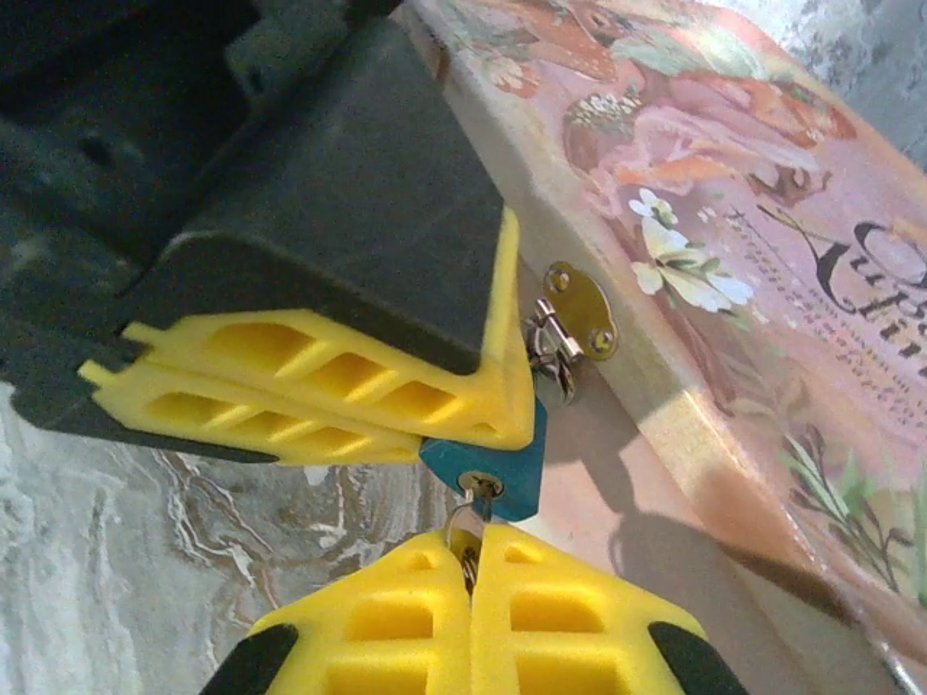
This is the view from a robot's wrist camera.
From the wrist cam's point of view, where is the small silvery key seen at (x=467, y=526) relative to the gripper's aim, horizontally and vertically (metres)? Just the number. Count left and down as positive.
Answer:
+0.001, -0.009
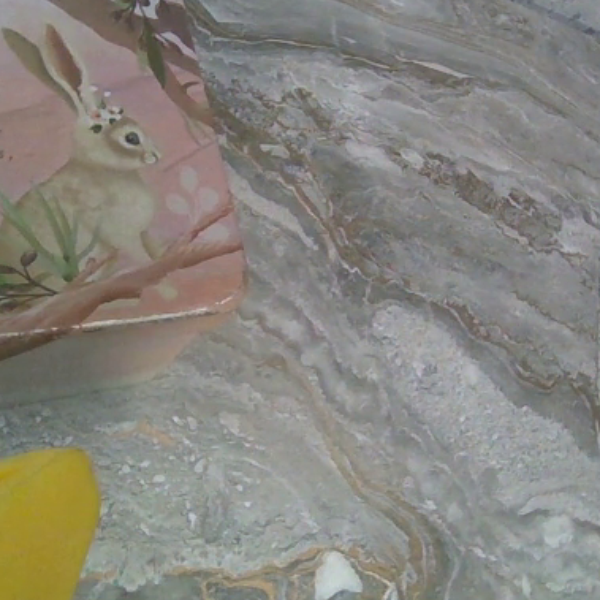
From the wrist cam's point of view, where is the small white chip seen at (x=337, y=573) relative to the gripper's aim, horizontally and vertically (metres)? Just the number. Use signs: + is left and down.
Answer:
+0.021, +0.157
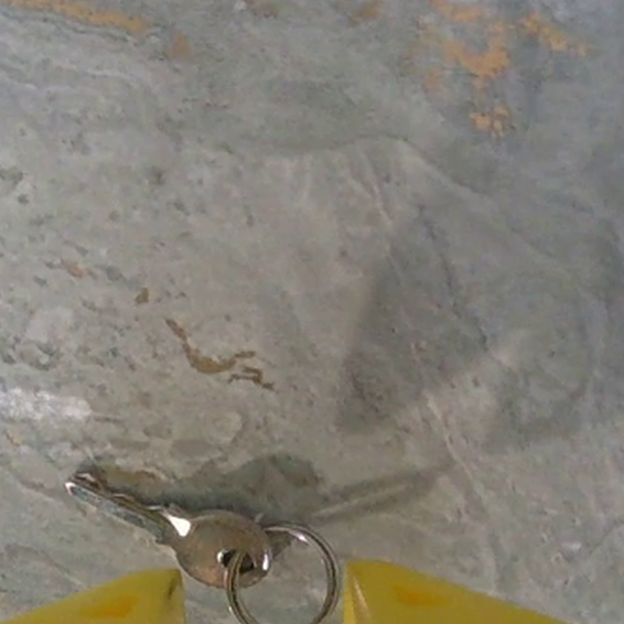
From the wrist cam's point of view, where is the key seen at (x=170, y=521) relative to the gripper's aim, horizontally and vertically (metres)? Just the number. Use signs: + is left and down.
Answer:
+0.013, -0.002
